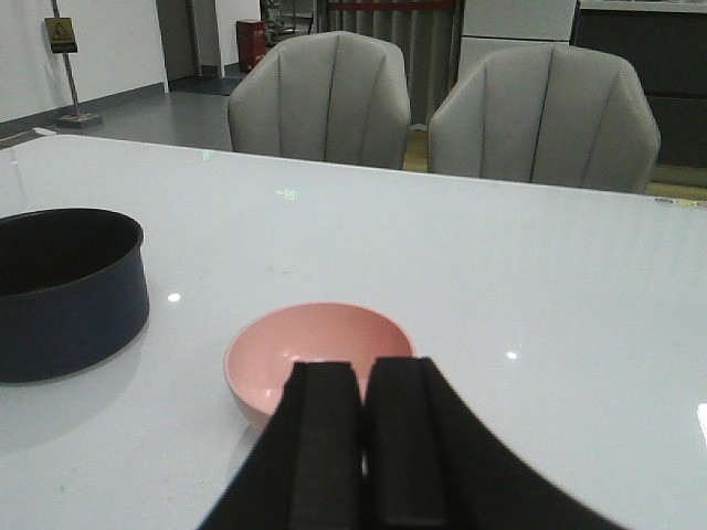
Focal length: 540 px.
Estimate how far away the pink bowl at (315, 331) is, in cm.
40.7
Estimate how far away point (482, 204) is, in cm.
80.4
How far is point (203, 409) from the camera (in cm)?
41.6
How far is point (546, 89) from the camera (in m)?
1.248
